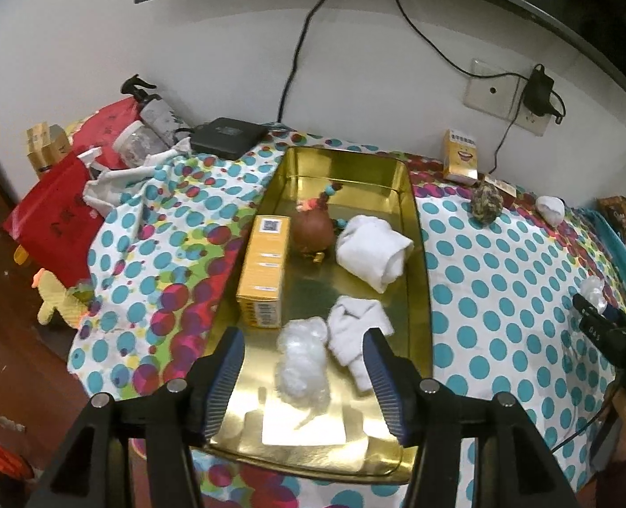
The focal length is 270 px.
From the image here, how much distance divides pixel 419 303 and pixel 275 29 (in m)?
0.430

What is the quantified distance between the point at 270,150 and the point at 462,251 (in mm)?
323

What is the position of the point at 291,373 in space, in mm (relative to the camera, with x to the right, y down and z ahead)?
(-14, 77, 165)

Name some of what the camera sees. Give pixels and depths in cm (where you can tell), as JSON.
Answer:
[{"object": "larger rolled white cloth", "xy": [374, 255], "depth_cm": 22.2}, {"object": "polka-dot tablecloth", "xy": [499, 290], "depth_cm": 25.9}, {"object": "gold tin tray", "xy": [415, 234], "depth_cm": 24.9}, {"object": "small folded white cloth", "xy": [359, 330]}, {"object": "yellow carton", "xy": [265, 263], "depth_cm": 20.5}]

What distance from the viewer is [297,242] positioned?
25.6 centimetres

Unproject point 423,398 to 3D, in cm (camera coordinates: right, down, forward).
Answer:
(3.4, 4.4, 7.0)

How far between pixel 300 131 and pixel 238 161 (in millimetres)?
141

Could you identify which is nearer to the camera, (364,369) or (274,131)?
(364,369)

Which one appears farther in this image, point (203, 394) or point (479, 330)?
point (479, 330)

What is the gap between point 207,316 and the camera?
23.4cm

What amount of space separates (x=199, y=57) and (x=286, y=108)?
195mm

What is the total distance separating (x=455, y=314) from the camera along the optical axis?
24.2cm

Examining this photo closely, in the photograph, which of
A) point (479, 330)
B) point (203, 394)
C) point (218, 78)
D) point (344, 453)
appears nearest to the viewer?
point (203, 394)

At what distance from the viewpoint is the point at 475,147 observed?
363 millimetres

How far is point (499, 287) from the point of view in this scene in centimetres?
26.1

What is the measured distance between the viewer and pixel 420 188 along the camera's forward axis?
14.54 inches

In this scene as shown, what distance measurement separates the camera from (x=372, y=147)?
0.437m

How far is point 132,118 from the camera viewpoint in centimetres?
38.8
